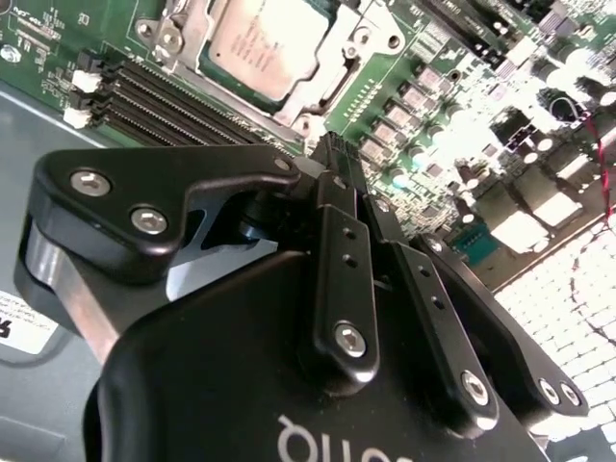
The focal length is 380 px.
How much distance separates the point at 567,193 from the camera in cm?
17.8

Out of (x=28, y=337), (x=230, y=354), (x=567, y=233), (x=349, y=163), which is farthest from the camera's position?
(x=567, y=233)

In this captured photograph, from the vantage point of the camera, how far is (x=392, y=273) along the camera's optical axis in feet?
0.341

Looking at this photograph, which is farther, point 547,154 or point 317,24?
point 547,154

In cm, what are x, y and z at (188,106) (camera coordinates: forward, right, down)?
(18.9, -5.8, -6.1)

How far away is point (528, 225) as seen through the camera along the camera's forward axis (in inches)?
7.27

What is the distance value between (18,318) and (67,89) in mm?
121

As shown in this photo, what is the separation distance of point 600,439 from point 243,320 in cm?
14.1

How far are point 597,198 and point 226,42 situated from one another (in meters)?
0.183

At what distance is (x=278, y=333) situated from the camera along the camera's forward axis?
0.072m

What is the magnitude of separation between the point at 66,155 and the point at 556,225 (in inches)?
7.95

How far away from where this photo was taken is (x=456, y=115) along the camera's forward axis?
0.177 m

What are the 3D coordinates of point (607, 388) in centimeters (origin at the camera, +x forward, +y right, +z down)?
(13.7, 11.0, 5.8)

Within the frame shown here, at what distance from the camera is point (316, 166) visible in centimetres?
14.6

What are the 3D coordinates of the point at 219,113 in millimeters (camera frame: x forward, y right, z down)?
(190, -43, -58)

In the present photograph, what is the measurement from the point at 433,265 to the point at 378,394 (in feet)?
0.199

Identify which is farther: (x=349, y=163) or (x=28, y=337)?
(x=349, y=163)

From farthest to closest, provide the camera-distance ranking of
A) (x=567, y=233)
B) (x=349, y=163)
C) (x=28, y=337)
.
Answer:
(x=567, y=233)
(x=349, y=163)
(x=28, y=337)

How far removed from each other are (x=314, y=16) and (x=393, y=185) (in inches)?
3.71

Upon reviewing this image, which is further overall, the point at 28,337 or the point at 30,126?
the point at 30,126

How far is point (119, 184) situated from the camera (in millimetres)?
78

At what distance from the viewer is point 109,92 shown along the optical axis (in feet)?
0.596

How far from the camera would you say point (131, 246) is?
0.069 meters
